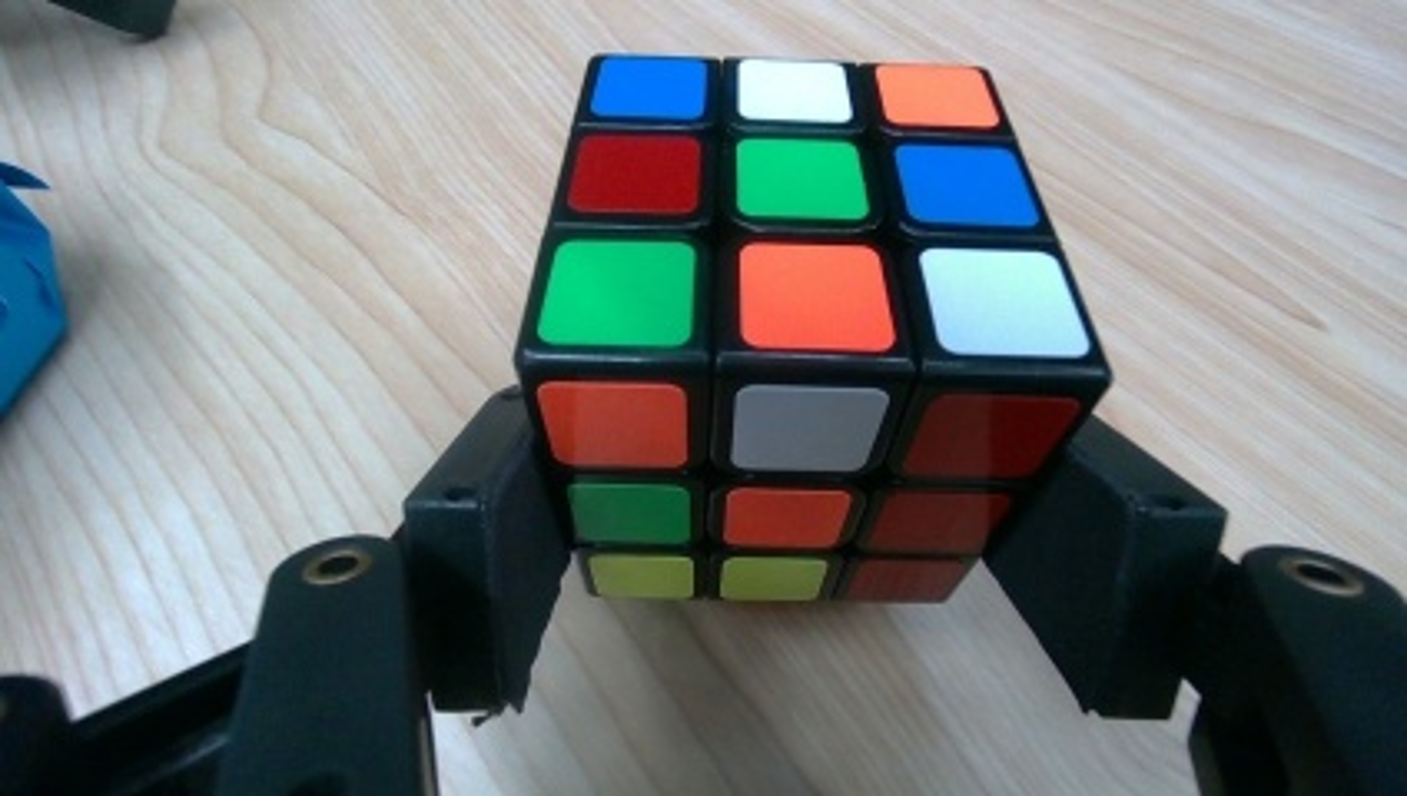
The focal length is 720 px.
grip width for the cube:
51 mm
the cube depth:
64 mm
